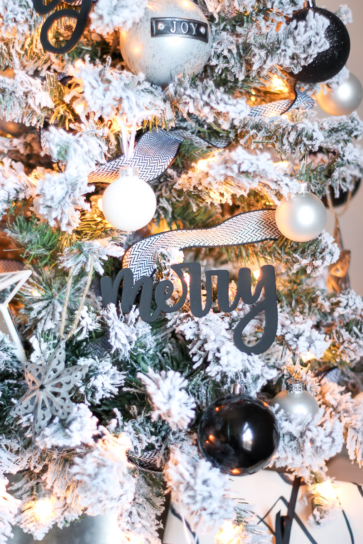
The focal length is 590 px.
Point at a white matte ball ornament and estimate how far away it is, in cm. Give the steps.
Pixel: (128, 201)
Edge pixels: (128, 167), (129, 231)
Apparent size = √((129 − 128)² + (231 − 167)²) = 64 px
Actual size ≈ 6.4 cm
Distance from the camera = focal length × actual size ÷ apparent size = 590 × 6.4 ÷ 64 = 59.0 cm
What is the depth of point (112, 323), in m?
0.621
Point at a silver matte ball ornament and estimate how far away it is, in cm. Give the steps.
Pixel: (301, 215)
Edge pixels: (292, 240), (308, 184)
Apparent size = √((308 − 292)² + (240 − 184)²) = 58 px
Actual size ≈ 6.3 cm
Distance from the camera = focal length × actual size ÷ apparent size = 590 × 6.3 ÷ 58 = 64.1 cm
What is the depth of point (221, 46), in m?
0.627
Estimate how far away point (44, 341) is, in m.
0.626
